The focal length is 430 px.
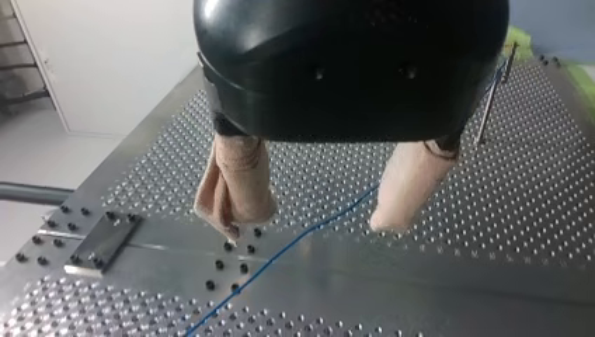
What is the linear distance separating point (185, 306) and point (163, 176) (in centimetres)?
25.6

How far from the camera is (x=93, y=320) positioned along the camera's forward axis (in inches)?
17.92

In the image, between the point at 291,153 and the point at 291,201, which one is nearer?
the point at 291,201

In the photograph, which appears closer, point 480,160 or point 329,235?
point 329,235

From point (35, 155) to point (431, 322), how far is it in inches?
80.60

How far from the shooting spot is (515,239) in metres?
0.539

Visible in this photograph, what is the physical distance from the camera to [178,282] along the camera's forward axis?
494 millimetres

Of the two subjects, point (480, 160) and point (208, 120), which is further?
point (208, 120)

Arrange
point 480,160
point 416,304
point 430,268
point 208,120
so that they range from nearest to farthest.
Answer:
point 416,304 < point 430,268 < point 480,160 < point 208,120

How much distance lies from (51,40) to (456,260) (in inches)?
73.54

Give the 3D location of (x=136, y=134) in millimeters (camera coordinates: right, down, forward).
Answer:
(-294, -85, 759)

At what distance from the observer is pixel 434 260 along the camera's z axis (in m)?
0.515

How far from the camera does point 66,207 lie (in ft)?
1.971

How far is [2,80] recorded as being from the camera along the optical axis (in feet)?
7.382

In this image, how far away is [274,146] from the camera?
717 millimetres

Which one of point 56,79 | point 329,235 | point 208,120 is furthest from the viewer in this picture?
point 56,79

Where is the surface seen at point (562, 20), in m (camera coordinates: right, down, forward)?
(0.682, -0.424, 1.121)

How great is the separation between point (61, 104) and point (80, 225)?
1.675 metres

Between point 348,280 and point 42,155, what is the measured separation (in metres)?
1.934

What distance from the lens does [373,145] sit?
0.704m

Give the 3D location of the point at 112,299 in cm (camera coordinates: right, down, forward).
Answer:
(-21.0, 13.1, 47.6)

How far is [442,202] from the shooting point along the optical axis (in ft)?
1.956

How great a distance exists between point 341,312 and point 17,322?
34.6 centimetres
